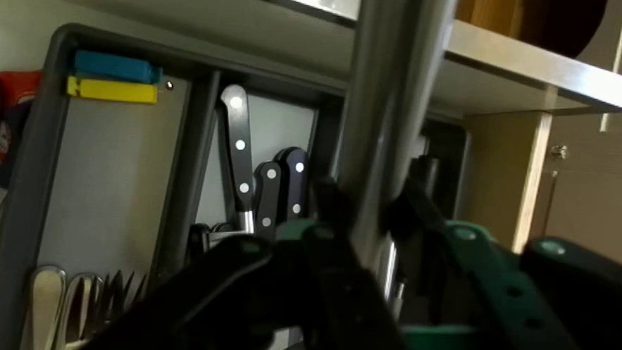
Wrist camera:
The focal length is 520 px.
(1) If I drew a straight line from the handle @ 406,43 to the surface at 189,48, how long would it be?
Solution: Roughly 12 inches.
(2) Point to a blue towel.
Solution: I don't see the blue towel anywhere in the frame.
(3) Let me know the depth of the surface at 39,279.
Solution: Roughly 15 inches.
